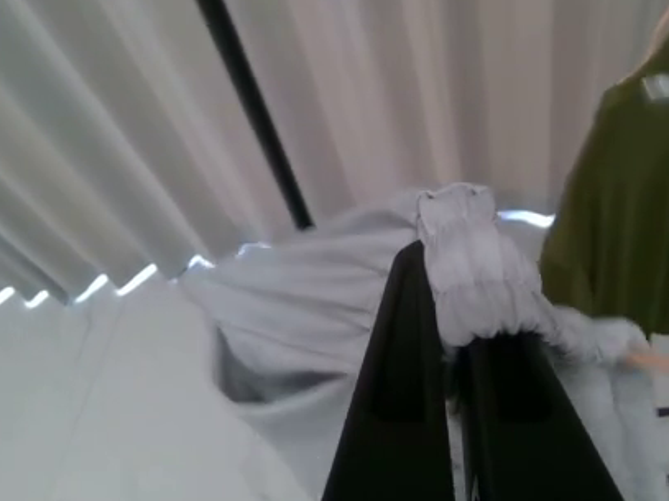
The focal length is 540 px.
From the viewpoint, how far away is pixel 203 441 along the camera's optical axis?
1383 mm

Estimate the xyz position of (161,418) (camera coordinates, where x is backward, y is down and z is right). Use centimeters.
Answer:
(-146.1, 45.0, -45.6)

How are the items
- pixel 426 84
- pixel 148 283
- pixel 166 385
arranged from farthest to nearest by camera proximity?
1. pixel 148 283
2. pixel 166 385
3. pixel 426 84

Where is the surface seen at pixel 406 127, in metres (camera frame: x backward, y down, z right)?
(-1.344, -0.310, 0.185)

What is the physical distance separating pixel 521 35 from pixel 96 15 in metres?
0.893

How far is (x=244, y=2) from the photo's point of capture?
44.45 inches

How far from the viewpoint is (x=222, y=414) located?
55.70 inches

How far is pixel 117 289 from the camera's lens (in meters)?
1.805

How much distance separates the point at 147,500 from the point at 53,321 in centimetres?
75.4

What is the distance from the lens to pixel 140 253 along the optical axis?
1731 millimetres

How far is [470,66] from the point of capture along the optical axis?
46.70 inches

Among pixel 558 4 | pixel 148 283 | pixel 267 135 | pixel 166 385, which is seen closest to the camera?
pixel 267 135

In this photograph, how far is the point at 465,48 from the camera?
1.154 m

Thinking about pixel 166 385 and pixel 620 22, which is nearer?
pixel 620 22

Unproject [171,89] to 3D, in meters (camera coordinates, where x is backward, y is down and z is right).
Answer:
(-1.304, -0.376, -0.375)

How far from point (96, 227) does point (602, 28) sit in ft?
4.700

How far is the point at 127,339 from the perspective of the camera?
5.476ft

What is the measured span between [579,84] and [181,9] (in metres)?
0.884

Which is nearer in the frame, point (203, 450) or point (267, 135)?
point (267, 135)

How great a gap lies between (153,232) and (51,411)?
57.9cm

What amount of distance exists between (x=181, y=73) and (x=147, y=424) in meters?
0.903

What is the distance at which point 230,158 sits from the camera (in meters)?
1.465

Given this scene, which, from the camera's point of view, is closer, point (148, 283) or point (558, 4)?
point (558, 4)
